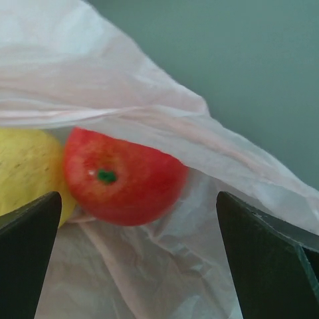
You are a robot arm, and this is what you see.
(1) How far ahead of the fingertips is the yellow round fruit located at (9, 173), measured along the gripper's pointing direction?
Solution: 0.3 inches
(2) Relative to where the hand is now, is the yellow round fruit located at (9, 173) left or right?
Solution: Left
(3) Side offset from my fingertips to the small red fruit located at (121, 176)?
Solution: 0.4 inches to the left
